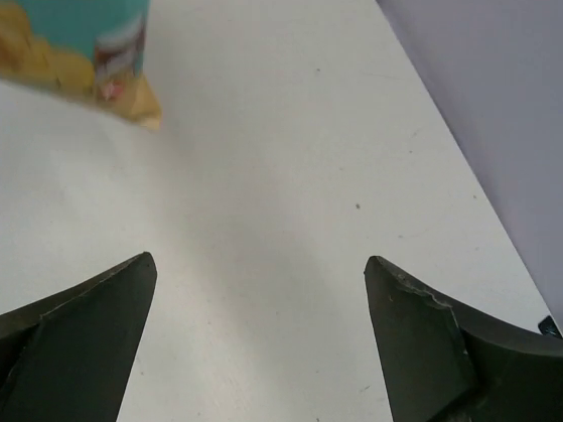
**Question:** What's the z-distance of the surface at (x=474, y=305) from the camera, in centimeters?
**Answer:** 55.2

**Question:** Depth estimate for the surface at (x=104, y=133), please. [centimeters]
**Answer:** 45.5

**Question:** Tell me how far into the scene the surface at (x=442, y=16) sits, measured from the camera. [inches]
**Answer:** 22.7

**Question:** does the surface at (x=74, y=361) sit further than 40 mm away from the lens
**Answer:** yes

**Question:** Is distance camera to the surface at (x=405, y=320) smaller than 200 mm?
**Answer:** yes

